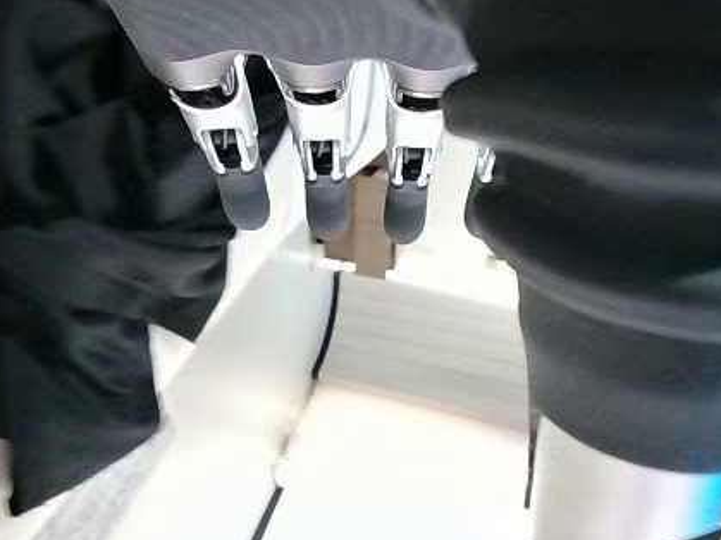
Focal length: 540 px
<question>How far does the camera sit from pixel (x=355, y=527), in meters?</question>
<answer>About 2.115 m.</answer>
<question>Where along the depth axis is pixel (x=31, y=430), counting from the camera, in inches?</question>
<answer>About 12.8 in.</answer>
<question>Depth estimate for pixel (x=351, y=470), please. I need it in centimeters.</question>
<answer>About 225.9 cm.</answer>
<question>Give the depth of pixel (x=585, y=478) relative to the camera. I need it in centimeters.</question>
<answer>About 6.1 cm.</answer>
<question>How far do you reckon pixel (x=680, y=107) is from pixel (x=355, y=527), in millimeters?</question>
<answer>About 2336 mm.</answer>
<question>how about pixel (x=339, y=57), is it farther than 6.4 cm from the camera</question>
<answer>Yes.</answer>
